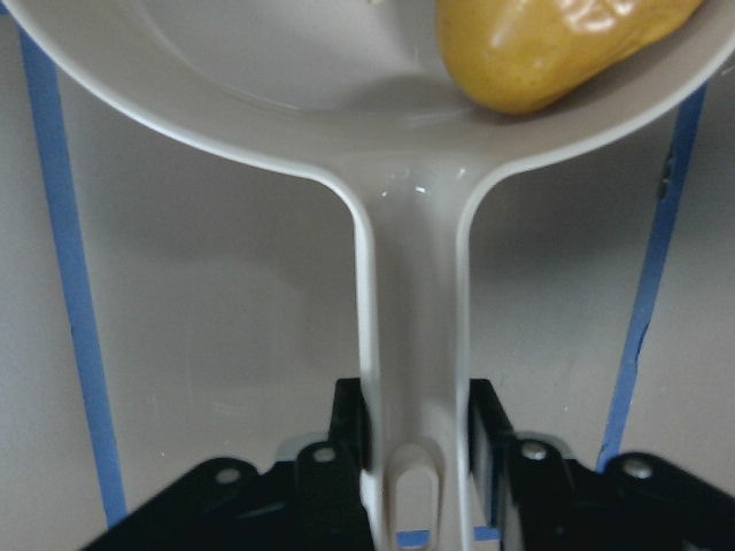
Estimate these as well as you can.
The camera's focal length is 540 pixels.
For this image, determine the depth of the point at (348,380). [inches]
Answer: 5.9
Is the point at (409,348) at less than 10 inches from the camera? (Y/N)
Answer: Y
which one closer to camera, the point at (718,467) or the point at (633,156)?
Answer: point at (633,156)
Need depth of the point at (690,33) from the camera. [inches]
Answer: 5.9
